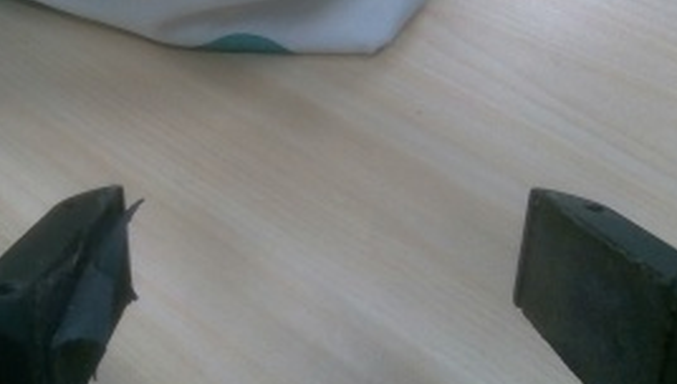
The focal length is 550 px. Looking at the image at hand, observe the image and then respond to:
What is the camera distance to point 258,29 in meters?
0.167

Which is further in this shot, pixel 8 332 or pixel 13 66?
pixel 13 66

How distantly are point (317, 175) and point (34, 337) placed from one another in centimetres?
10.4

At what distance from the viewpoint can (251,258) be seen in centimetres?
14.3

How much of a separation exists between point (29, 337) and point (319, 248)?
91mm

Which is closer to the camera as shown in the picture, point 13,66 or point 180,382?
point 180,382

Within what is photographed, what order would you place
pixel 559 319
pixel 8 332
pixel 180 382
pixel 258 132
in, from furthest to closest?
pixel 258 132, pixel 180 382, pixel 559 319, pixel 8 332

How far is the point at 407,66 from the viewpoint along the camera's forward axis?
0.598ft

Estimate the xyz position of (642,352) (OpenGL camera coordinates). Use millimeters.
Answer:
(39, -20, -76)

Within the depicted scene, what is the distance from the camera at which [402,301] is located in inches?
5.54

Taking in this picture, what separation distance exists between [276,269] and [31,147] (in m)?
0.083

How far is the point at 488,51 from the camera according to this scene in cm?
18.9

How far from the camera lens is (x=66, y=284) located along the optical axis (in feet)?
0.226

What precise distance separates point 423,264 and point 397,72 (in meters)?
0.067

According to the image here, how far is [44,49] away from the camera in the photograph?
0.570 ft

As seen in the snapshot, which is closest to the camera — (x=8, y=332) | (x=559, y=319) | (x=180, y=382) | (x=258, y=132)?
(x=8, y=332)

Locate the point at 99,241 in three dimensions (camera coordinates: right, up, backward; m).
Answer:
(-0.036, -0.008, -0.080)

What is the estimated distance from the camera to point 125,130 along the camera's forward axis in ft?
0.525

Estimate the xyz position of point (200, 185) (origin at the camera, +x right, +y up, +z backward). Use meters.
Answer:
(-0.039, 0.002, -0.153)

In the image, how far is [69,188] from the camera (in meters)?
0.148

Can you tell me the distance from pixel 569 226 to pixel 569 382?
0.063 m

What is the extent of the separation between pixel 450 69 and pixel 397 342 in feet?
0.303

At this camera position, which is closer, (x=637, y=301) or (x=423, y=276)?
(x=637, y=301)
